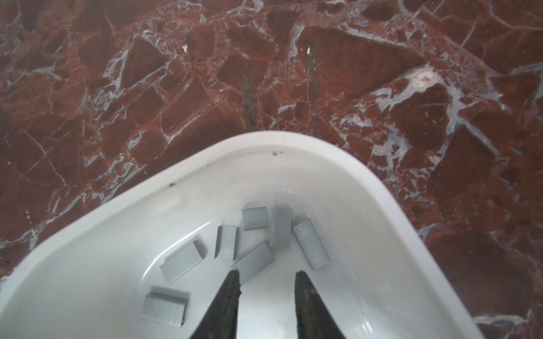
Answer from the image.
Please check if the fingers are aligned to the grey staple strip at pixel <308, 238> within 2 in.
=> Yes.
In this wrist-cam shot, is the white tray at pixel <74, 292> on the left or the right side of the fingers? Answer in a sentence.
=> Relative to the end effector, the white tray at pixel <74, 292> falls on the left.
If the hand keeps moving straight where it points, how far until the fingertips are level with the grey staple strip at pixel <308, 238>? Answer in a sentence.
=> For the fingertips to be even with the grey staple strip at pixel <308, 238>, the arm must advance 0.028 m.
